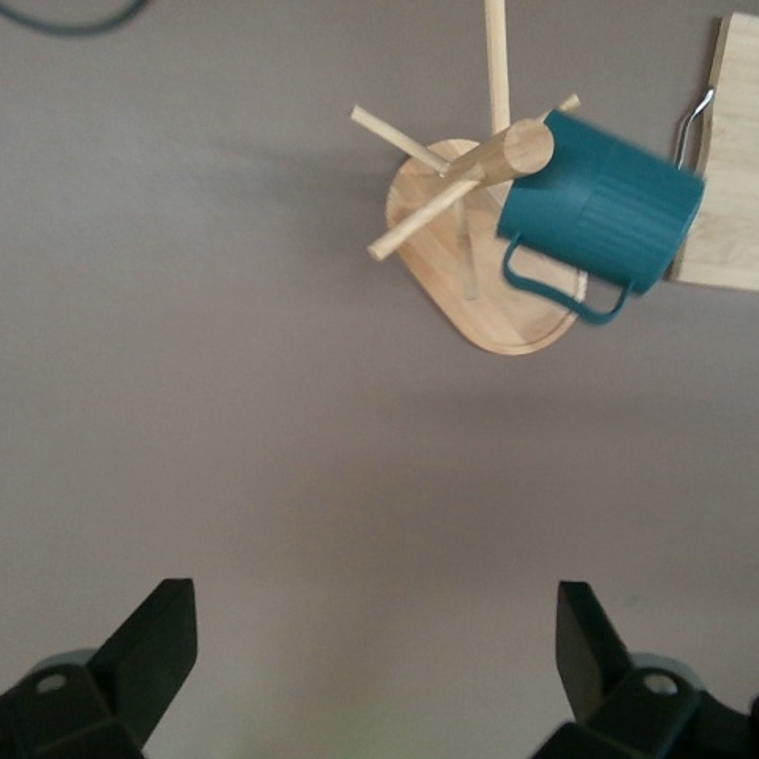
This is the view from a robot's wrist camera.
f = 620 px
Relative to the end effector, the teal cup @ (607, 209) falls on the right.
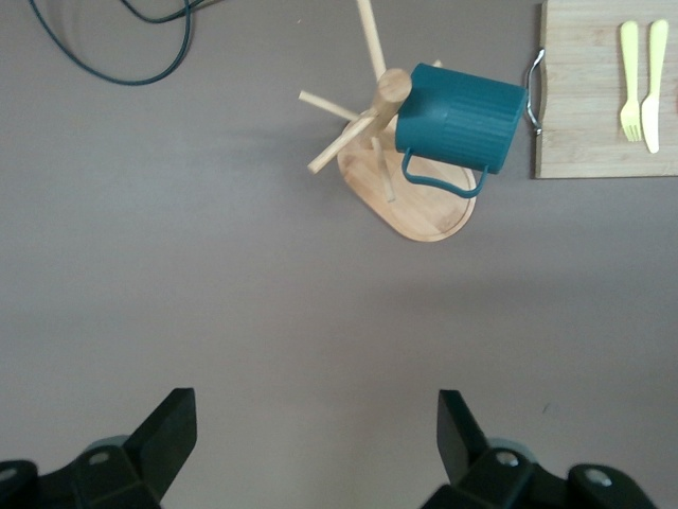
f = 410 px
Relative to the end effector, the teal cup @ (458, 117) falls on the right.
